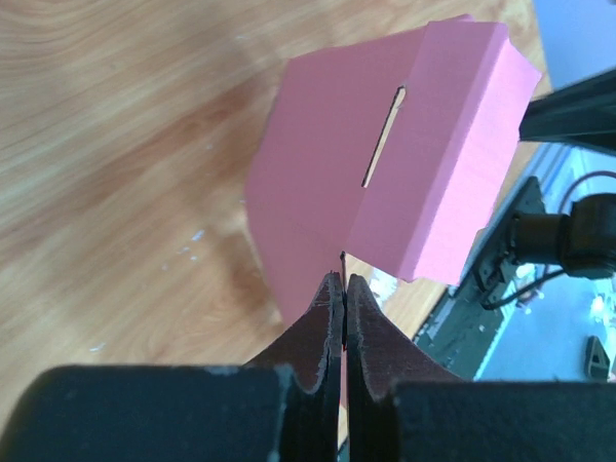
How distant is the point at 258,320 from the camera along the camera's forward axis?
0.302 meters

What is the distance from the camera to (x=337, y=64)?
20.2 cm

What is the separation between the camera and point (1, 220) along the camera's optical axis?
0.689ft

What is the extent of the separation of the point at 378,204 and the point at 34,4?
0.191 m

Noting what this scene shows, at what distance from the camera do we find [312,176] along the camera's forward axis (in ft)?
0.629

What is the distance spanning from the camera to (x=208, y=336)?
0.278 m

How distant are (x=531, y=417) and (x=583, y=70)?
78.9 centimetres

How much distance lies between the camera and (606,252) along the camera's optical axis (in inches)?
16.76

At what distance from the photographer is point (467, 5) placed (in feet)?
1.534

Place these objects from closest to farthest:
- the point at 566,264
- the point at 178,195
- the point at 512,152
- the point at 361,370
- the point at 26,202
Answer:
the point at 361,370 < the point at 512,152 < the point at 26,202 < the point at 178,195 < the point at 566,264

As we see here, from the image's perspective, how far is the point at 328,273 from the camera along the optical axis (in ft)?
0.490

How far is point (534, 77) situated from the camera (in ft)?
0.435

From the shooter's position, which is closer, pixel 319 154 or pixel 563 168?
pixel 319 154

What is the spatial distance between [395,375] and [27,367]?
21.0 cm

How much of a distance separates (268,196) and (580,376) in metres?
0.776

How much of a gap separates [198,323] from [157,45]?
0.527 feet

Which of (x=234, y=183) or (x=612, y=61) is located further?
(x=612, y=61)

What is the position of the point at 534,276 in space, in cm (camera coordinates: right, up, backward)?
(31.0, -6.3, -58.0)

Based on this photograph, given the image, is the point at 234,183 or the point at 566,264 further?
the point at 566,264

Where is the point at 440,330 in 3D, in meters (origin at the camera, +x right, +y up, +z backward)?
(0.137, -0.102, -0.445)

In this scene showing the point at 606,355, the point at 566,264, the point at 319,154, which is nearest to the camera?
the point at 319,154

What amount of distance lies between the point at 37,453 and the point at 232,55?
0.927ft

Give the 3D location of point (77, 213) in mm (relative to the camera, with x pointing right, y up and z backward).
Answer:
(-114, 9, -230)
